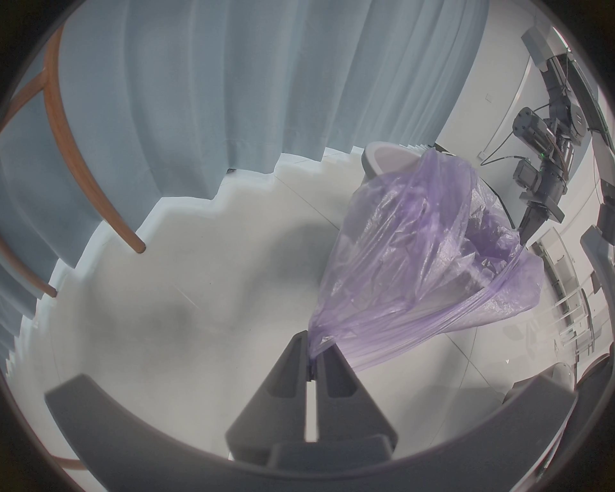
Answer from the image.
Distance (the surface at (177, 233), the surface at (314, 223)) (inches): 12.7
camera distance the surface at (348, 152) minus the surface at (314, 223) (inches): 9.4
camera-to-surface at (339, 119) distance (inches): 21.2
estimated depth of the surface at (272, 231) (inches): 14.5
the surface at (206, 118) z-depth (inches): 9.2
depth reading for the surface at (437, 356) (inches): 10.2
